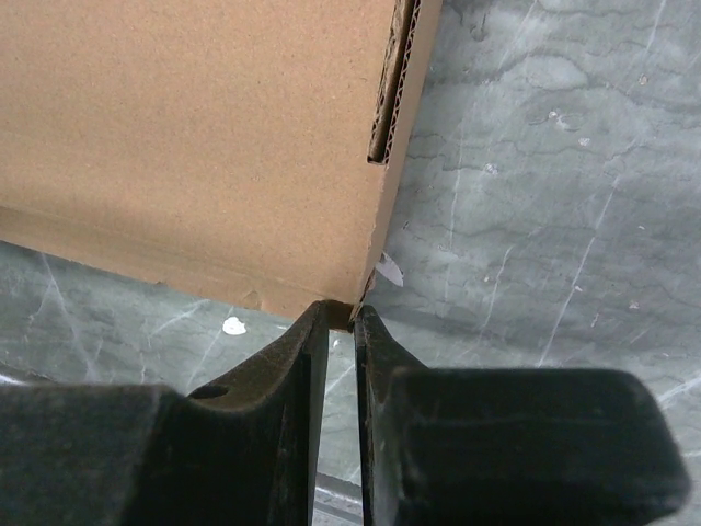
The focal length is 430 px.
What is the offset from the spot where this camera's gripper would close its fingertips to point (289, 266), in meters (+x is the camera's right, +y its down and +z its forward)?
(-0.022, -0.014, 0.005)

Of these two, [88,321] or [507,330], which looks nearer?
[507,330]

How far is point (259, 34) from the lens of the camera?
12.2cm

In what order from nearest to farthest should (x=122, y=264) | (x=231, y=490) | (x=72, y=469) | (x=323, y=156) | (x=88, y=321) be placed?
(x=72, y=469), (x=231, y=490), (x=323, y=156), (x=122, y=264), (x=88, y=321)

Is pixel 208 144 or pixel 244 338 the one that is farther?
pixel 244 338

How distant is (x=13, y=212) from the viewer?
17.1 cm

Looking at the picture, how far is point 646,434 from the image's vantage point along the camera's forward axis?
31 mm

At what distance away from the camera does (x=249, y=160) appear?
0.14 metres

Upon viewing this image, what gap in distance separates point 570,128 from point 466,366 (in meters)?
0.09

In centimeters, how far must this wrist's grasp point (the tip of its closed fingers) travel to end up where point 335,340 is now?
2.4

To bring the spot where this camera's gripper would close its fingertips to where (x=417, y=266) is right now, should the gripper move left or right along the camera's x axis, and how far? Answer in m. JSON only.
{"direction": "right", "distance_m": 0.023}

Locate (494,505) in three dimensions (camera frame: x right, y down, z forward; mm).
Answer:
(9, 17, 29)

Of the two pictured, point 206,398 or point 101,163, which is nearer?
point 206,398

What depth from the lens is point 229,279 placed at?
161 mm

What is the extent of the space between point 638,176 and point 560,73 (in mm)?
36

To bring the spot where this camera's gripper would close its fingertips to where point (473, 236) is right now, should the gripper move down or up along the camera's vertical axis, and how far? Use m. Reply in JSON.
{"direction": "up", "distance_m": 0.024}

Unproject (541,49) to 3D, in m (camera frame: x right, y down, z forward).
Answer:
(0.047, -0.054, 0.110)

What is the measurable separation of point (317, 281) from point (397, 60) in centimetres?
7.7

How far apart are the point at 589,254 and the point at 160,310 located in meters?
0.17

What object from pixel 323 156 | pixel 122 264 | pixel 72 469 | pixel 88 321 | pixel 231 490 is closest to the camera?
pixel 72 469

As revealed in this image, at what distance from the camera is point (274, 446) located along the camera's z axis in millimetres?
65

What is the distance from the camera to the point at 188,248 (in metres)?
0.16

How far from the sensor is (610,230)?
12.7cm

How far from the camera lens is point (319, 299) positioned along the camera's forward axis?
0.16m

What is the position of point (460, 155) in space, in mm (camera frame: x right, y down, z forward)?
(30, -31, 127)

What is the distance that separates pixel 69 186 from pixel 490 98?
15.1 centimetres
